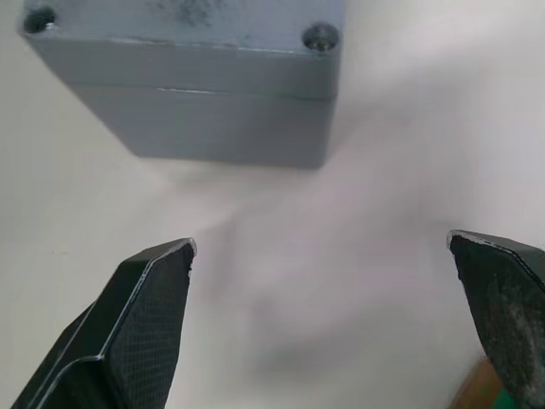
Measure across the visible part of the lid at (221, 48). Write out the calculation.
Actual size ~ 6.5 cm
Edges: (37, 48), (339, 48)
Size in pixels = 339 - 37 = 302 px
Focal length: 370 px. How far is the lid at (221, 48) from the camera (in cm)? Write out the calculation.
Distance = focal length * actual size / size in pixels = 370 * 6.5 / 302 = 8.0 cm
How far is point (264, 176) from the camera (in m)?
0.128
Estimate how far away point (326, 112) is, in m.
0.095
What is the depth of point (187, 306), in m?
0.111
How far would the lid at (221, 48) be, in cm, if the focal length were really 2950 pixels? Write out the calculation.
Distance = focal length * actual size / size in pixels = 2950 * 6.5 / 302 = 63.5 cm
